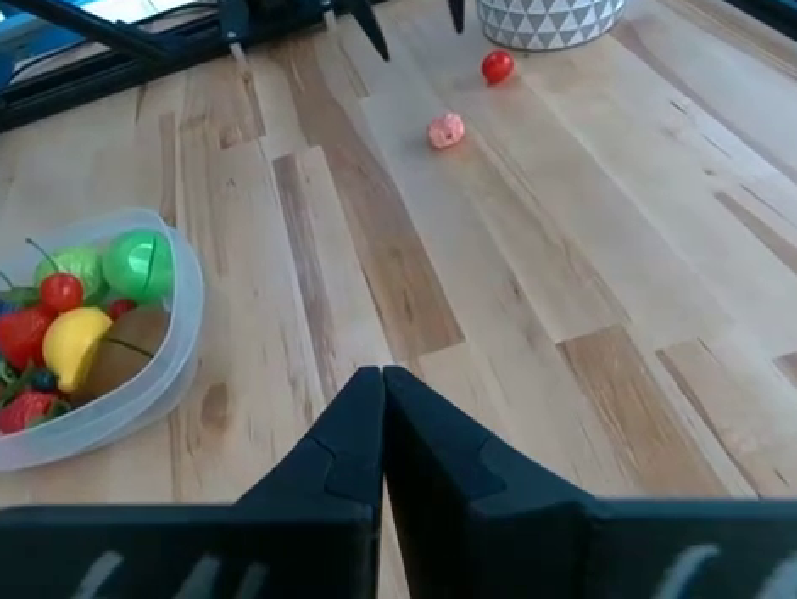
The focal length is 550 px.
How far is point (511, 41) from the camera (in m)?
0.497
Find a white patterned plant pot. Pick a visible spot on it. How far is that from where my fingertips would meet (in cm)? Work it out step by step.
Where the fingertips would meet: at (387, 391), depth ≈ 10.9 cm
White patterned plant pot: at (536, 19), depth ≈ 46.7 cm
Ahead = object depth - fingertip depth = 46.7 - 10.9 = 35.8 cm
Right of the fingertips ≈ 16.2 cm
Down from the fingertips ≈ -25.5 cm
Total distance = √(ahead² + right² + down²) = √(35.8² + 16.2² + (-25.5)²) = 46.8 cm
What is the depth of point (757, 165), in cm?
35.5
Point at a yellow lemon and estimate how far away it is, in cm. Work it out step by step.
Position in the image: (77, 330)
Edges: (57, 373), (88, 308)
Apparent size = √((88 - 57)² + (373 - 308)²) = 72 px
Physical size ≈ 4.3 cm
Depth = focal length × physical size / apparent size = 550 × 4.3 / 72 = 32.8 cm
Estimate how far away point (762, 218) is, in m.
0.328
